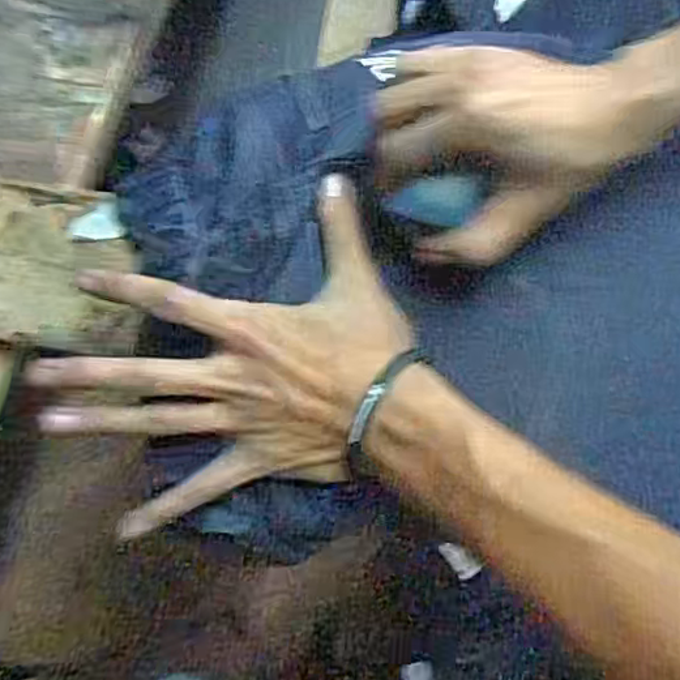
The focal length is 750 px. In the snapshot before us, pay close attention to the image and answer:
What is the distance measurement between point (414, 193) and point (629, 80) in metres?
0.12

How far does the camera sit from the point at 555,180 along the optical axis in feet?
1.15

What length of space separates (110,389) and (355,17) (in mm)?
1139

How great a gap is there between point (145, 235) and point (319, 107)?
123 millimetres

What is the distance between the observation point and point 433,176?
363 millimetres

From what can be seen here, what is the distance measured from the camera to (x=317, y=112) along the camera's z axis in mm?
425

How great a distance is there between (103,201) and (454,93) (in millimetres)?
226

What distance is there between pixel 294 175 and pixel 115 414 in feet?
0.50

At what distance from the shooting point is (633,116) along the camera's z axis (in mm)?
336

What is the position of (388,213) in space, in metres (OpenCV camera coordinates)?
(0.025, -0.066, 0.373)

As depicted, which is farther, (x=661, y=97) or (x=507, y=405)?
(x=507, y=405)

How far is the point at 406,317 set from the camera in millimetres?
397

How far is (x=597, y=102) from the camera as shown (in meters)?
0.33

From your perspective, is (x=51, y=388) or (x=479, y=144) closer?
(x=479, y=144)

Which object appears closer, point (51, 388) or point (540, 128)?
point (540, 128)

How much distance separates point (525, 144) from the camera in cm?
33.9

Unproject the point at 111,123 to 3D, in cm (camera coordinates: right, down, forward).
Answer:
(-14.7, -14.3, 48.4)

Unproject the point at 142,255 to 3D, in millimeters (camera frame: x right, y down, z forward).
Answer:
(-109, -51, 432)

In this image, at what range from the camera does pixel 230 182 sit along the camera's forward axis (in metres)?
0.42

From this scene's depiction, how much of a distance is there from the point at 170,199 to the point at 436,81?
174 millimetres

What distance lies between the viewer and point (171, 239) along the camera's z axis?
427mm
